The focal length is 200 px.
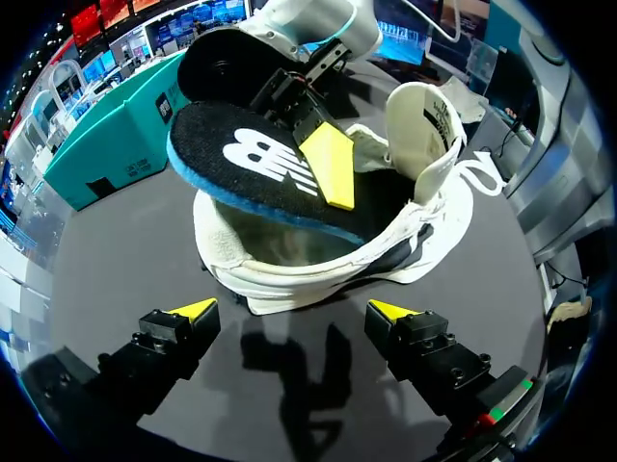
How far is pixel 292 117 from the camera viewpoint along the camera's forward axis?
0.116 m

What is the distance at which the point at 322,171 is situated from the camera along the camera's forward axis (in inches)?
3.59

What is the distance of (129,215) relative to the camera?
9.26 inches

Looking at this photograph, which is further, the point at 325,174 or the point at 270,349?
the point at 270,349

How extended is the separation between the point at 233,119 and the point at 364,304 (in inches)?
7.26

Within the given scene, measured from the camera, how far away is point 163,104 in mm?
252

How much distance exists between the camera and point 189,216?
9.10 inches

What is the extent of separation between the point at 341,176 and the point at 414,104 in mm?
64

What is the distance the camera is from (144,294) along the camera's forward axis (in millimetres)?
182

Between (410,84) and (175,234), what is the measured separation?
27.0 cm

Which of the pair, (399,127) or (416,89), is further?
(399,127)

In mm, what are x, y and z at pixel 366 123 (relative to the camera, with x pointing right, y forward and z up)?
(118, 321, 194)

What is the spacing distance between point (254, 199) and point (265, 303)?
0.434ft

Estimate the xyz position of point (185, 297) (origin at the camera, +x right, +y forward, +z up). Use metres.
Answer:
(-0.123, 0.183, -0.072)

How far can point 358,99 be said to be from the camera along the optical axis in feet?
1.219

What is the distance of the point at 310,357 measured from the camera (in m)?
0.159

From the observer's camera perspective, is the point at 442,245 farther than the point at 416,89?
Yes
